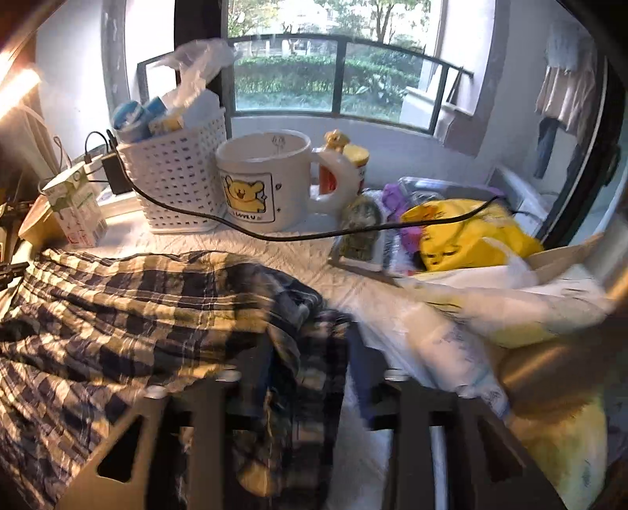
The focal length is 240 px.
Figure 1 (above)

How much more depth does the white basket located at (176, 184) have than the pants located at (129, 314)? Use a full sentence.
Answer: The depth gap between the pants located at (129, 314) and the farther white basket located at (176, 184) is 2.3 in.
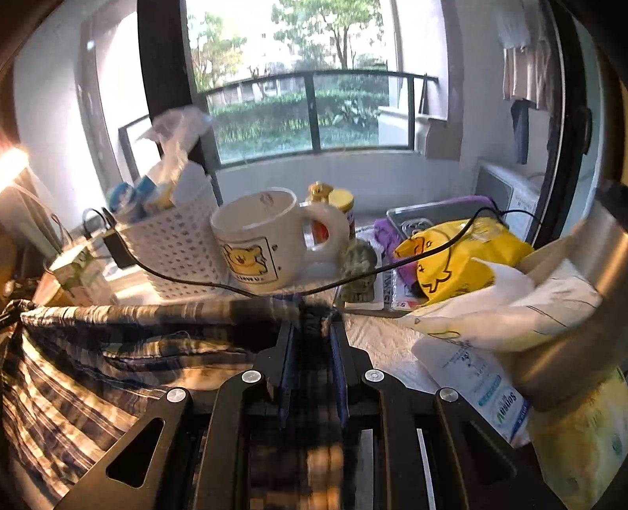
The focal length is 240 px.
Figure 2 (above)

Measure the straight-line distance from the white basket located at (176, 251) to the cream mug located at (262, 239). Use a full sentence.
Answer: As the crow flies, the white basket located at (176, 251) to the cream mug located at (262, 239) is 3.6 in.
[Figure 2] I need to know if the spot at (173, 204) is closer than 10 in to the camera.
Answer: Yes
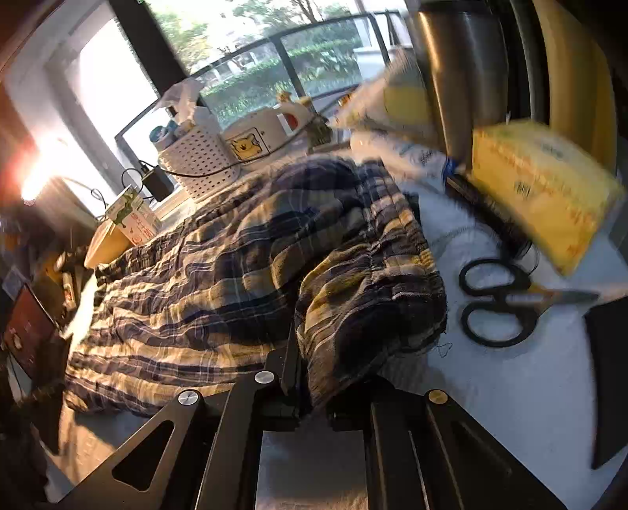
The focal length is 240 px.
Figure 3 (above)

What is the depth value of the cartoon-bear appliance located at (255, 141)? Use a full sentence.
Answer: From the viewpoint of this photo, the cartoon-bear appliance located at (255, 141) is 12.8 in away.
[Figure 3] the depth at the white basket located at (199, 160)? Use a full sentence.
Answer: The distance between the lens and the white basket located at (199, 160) is 12.8 in.
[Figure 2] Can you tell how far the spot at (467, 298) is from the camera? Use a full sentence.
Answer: The scene depth at the spot at (467, 298) is 4.4 in.
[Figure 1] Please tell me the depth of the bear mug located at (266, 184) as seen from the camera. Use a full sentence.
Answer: The bear mug located at (266, 184) is at a depth of 8.0 in.
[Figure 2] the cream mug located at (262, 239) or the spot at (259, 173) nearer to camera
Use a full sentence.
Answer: Weighing the cream mug located at (262, 239) against the spot at (259, 173) for camera distance, the nearer is the cream mug located at (262, 239).
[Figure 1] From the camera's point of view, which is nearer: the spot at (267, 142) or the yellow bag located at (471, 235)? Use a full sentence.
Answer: From the camera's viewpoint, the closer of the spot at (267, 142) and the yellow bag located at (471, 235) is the yellow bag located at (471, 235).
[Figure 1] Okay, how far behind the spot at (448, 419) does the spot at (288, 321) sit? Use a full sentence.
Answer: Along the optical axis, the spot at (288, 321) is offset behind the spot at (448, 419) by 3.1 in.
